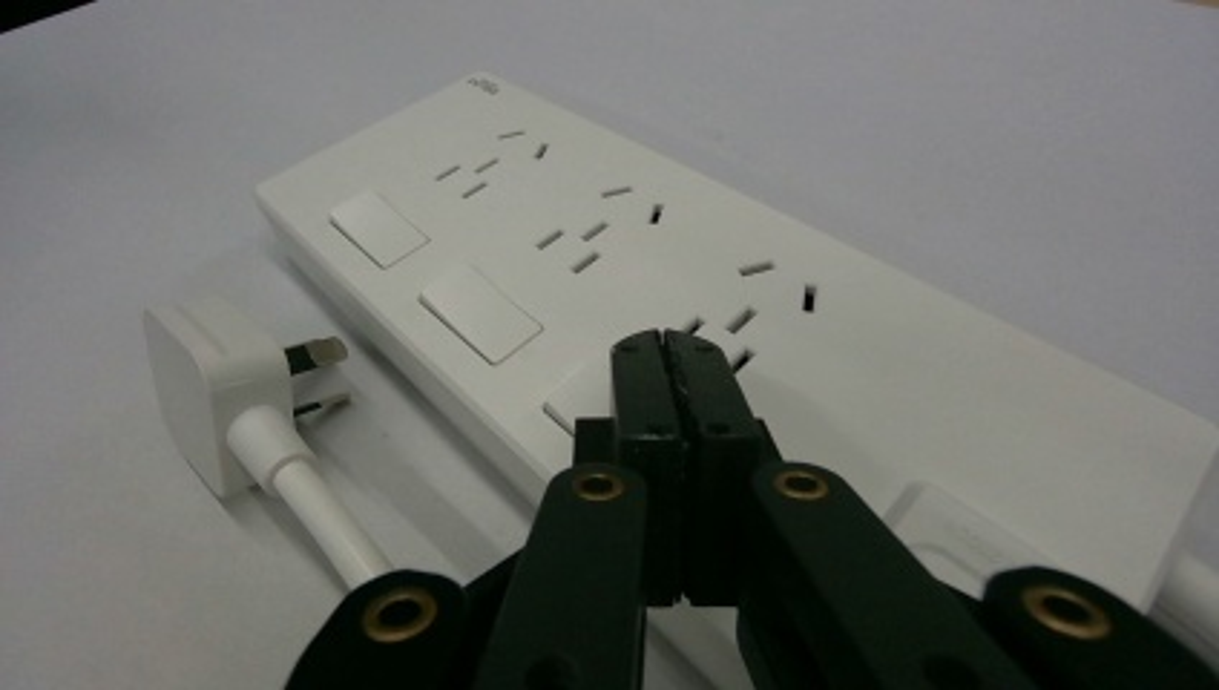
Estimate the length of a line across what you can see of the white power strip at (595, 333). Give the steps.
True size ≈ 21.2 cm
Endpoints: (273, 177), (1148, 602)
Apparent size = √((1148 − 273)² + (602 − 177)²) = 973 px
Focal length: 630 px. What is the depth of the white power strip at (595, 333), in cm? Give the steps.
Distance from the camera = focal length × true size / apparent size = 630 × 21.2 / 973 = 13.7 cm
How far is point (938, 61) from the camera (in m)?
0.231
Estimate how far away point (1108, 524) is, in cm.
9.4
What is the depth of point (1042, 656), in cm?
5.0
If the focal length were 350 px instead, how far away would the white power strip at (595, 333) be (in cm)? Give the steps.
Distance from the camera = focal length × true size / apparent size = 350 × 21.2 / 973 = 7.6 cm
